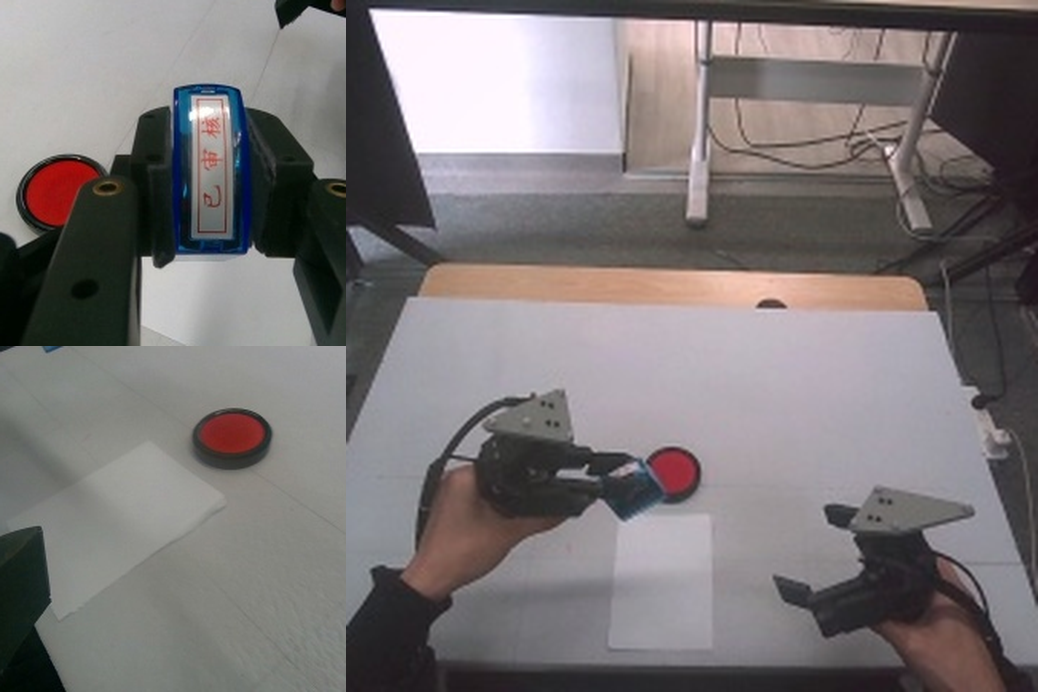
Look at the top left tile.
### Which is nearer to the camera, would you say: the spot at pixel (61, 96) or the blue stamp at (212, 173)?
The nearer one is the blue stamp at (212, 173).

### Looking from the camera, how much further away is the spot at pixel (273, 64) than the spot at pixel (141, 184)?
Estimated 30.5 cm.

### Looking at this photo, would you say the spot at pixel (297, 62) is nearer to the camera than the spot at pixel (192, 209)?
no

